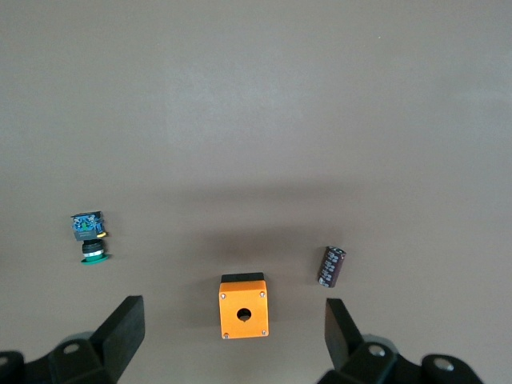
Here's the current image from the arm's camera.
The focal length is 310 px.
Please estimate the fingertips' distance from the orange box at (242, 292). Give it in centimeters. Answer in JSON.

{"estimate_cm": 31.3}

